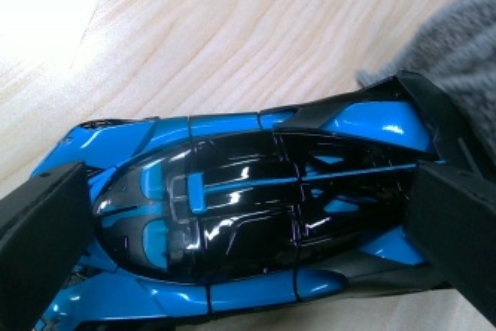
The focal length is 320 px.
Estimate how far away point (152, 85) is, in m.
0.146
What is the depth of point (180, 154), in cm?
10.0
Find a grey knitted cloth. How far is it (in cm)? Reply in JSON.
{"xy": [469, 48], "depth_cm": 11.3}
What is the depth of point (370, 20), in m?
0.168
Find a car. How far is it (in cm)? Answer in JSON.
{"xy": [249, 202], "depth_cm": 8.7}
